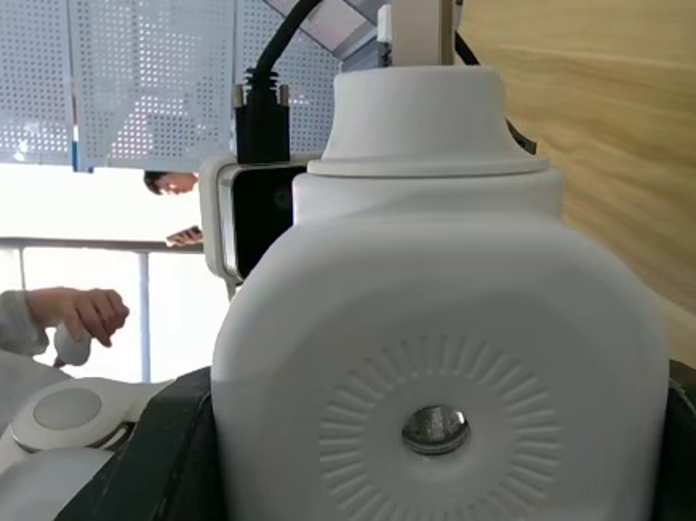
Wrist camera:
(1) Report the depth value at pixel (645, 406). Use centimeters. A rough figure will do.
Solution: 7 cm
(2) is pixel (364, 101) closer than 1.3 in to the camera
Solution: no
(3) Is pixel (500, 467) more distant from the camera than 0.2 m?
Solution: no
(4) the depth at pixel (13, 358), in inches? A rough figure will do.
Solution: 38 in
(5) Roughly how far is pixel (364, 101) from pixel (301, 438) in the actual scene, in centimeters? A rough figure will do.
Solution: 4 cm
